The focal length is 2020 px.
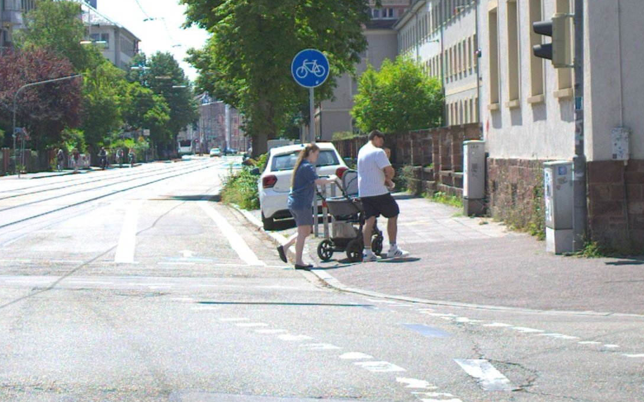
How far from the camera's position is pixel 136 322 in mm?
17216

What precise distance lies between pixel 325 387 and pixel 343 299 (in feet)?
25.9

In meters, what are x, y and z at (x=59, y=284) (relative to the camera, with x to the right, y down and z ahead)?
(-2.86, 0.91, 21.94)

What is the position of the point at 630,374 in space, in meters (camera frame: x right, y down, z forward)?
(2.04, 1.14, 13.44)

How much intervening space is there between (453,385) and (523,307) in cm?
675

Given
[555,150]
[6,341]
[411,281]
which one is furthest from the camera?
[555,150]

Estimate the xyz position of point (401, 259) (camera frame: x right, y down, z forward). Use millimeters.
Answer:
(1031, 744, 26197)

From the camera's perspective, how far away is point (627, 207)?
76.4 ft

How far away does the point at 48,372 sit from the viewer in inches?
525

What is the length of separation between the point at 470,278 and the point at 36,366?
974 centimetres

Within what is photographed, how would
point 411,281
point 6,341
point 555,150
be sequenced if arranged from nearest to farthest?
point 6,341 → point 411,281 → point 555,150

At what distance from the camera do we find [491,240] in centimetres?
2777

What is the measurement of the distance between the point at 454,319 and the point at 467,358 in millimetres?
3627

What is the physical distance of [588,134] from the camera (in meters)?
25.1

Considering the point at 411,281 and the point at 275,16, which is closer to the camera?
the point at 411,281

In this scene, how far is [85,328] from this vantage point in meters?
16.7

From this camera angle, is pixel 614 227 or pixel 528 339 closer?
pixel 528 339

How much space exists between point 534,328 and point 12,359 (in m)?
4.93

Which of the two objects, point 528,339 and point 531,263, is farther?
point 531,263

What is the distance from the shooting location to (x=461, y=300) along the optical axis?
20.4 meters

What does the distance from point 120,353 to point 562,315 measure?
574 centimetres

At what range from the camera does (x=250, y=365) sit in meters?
13.9

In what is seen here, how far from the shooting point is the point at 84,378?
12.9m
